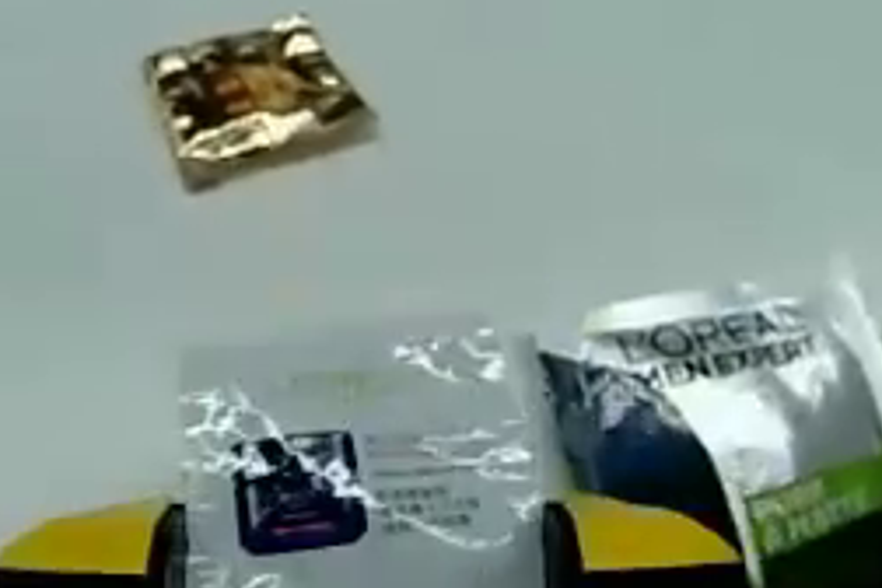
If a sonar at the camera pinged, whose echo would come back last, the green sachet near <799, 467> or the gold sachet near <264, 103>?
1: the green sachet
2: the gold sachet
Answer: 2
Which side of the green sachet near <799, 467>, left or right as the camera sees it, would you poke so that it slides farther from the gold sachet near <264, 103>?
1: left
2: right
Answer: 1
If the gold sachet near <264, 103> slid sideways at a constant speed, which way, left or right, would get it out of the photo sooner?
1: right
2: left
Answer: 2
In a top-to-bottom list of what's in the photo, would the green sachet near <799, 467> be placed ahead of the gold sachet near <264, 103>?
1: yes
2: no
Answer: 2
